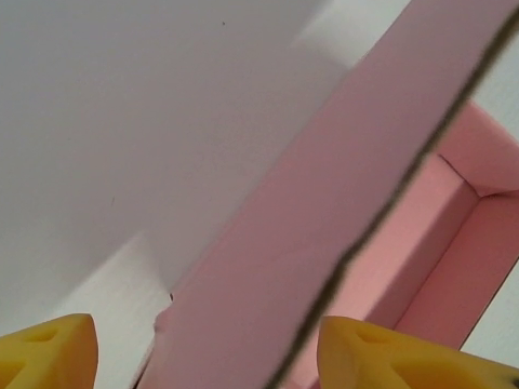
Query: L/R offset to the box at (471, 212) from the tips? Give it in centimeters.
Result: right: 14.4
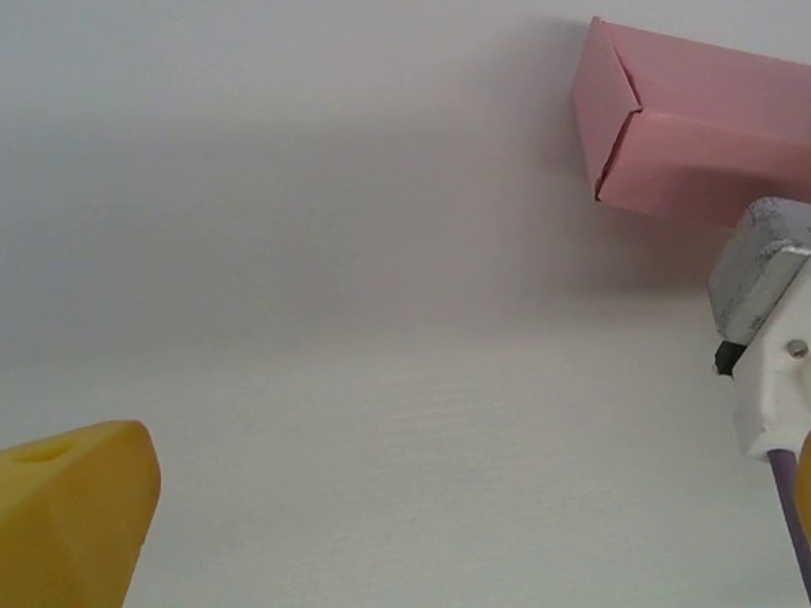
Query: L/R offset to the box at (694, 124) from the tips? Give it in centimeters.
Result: right: 7.4
